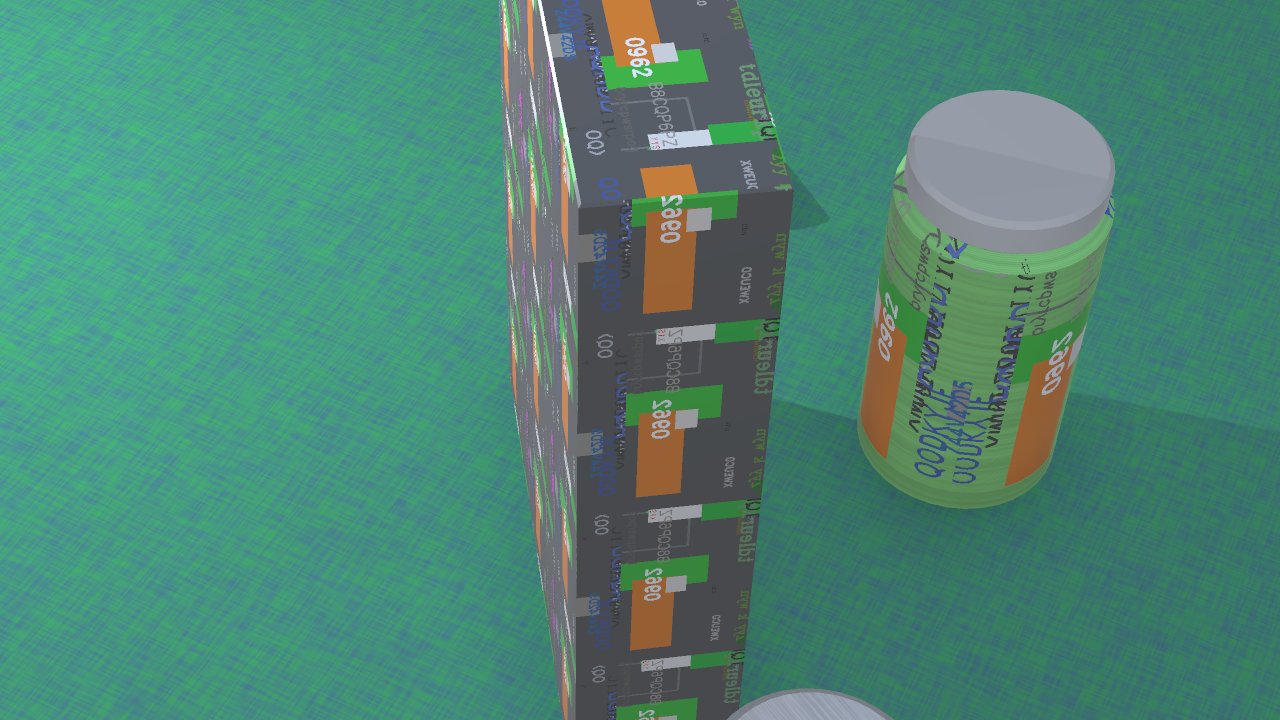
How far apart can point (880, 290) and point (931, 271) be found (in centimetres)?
4.5

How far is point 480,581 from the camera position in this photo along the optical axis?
0.801 metres

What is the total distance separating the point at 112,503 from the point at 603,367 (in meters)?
0.315

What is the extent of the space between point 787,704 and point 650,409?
0.100m

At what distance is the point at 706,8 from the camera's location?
585 millimetres

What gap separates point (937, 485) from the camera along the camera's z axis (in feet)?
2.675

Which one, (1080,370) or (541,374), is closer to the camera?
(541,374)

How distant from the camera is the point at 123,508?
82.0 centimetres

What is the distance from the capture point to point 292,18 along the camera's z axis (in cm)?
102.1

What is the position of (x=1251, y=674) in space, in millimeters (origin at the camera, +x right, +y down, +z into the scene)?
(222, 114, 782)

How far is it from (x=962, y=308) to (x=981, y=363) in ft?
0.089

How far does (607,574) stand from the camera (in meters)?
0.645

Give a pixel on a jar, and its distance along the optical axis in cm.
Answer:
(984,296), 73.9 cm

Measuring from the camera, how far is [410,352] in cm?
87.8

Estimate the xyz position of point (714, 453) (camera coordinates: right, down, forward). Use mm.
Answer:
(21, 26, 611)

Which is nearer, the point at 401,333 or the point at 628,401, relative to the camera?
the point at 628,401

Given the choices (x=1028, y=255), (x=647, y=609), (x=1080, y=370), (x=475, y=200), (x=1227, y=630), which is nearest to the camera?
(x=647, y=609)

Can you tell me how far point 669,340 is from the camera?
57.3cm
